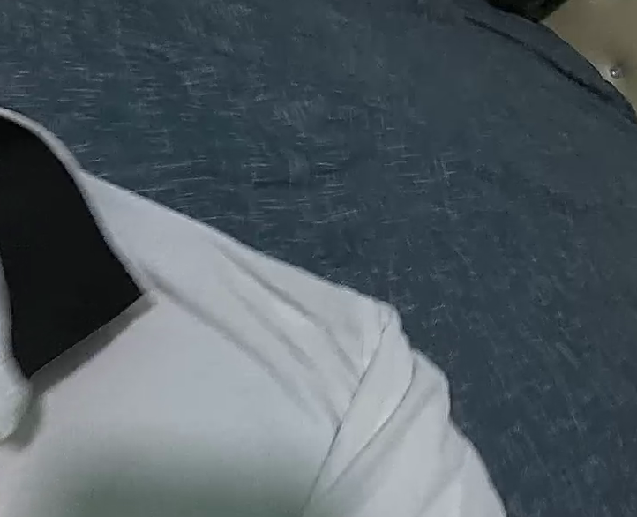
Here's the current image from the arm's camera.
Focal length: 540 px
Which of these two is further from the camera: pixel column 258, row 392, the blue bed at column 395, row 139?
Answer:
The blue bed at column 395, row 139, I'd say.
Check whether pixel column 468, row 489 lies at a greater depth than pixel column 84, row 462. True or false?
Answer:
true
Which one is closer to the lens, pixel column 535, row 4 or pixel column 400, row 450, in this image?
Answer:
Pixel column 400, row 450 is the nearer one.
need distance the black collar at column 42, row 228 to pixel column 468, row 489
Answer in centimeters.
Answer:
Approximately 18.4 cm.
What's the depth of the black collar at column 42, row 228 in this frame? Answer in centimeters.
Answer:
About 17.3 cm from the camera.
